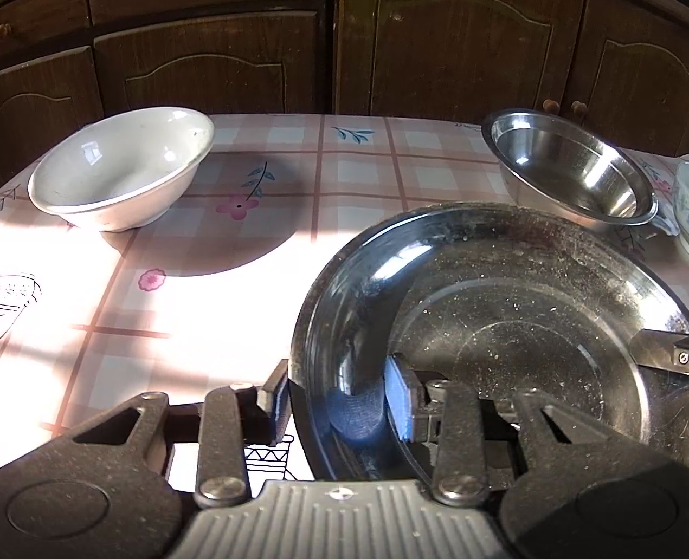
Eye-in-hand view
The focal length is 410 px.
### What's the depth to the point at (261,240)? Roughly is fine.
27cm

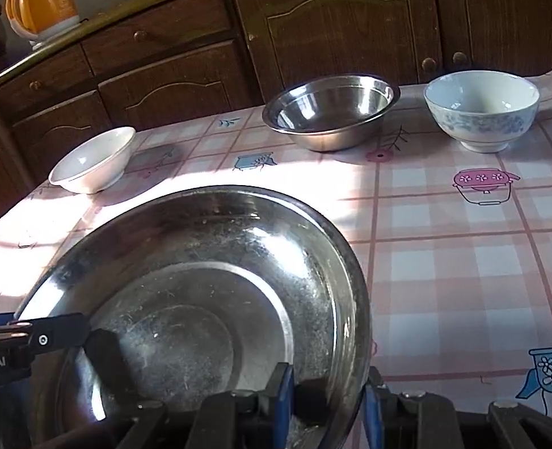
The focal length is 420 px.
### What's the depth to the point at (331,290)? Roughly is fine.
17cm

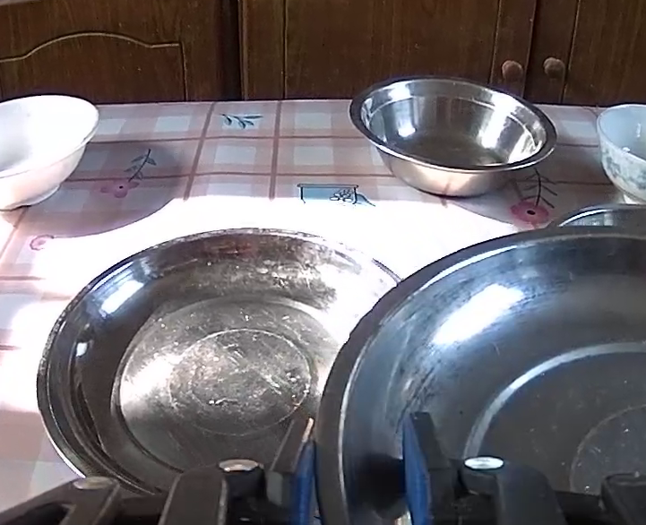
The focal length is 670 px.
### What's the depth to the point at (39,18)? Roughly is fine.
79cm

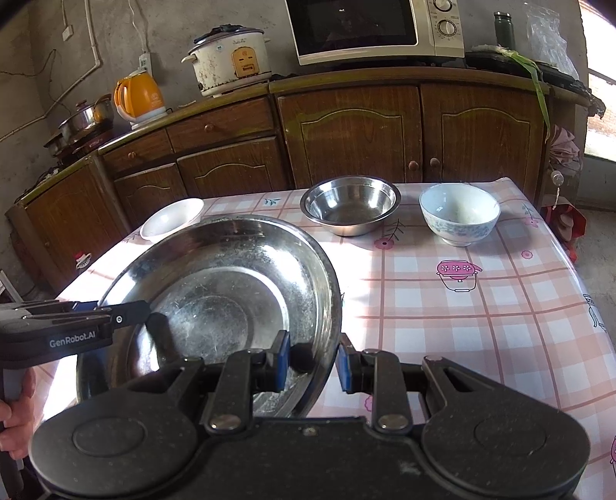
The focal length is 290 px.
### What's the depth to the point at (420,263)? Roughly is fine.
40cm

